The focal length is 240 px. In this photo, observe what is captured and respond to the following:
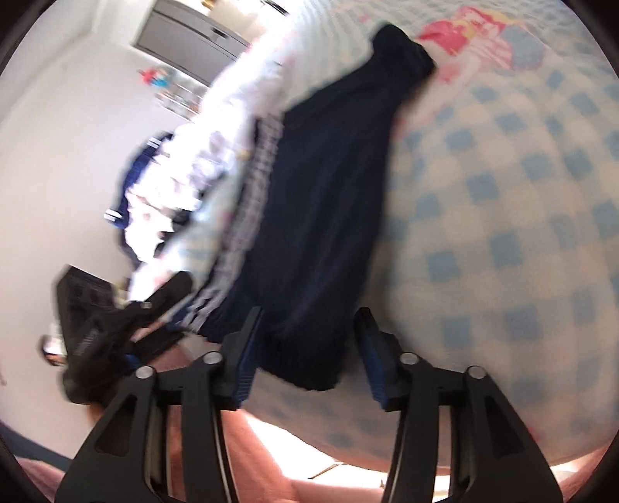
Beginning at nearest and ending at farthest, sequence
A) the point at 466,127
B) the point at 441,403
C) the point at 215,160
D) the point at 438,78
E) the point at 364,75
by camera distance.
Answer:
the point at 441,403 → the point at 466,127 → the point at 438,78 → the point at 364,75 → the point at 215,160

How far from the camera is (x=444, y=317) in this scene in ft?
0.284

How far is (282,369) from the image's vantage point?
0.396ft

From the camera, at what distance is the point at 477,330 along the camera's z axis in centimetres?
7.4

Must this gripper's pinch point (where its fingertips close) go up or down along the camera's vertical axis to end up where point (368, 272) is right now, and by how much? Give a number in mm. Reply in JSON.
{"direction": "up", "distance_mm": 26}

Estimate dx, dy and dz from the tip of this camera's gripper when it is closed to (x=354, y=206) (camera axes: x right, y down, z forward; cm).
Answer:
(2.6, -6.3, 0.3)

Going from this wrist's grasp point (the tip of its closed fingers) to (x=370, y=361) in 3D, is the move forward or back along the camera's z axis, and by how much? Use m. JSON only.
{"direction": "back", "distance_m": 0.044}

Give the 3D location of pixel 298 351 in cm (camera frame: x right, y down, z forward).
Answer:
(-0.5, 5.1, 11.6)

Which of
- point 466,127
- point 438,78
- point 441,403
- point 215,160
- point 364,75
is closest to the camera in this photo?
point 441,403

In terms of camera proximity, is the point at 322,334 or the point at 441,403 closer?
the point at 441,403

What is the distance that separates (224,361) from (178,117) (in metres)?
2.999

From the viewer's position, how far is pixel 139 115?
1.813 metres

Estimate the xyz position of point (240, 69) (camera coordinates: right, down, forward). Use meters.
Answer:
(-0.322, -0.875, 0.855)

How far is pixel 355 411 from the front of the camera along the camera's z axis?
0.110 m

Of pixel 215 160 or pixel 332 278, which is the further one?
pixel 215 160

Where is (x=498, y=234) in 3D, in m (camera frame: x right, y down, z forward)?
(0.078, -0.007, 0.074)

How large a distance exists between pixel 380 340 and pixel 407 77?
19.2cm

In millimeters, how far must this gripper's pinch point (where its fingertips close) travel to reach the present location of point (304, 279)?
24

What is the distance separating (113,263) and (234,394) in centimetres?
241.0

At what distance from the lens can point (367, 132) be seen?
0.486 feet

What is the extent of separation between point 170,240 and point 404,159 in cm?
44.5

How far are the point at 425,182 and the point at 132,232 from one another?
1.798ft

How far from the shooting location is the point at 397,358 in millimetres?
77

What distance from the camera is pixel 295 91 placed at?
0.312 m

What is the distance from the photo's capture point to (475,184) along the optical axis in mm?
85
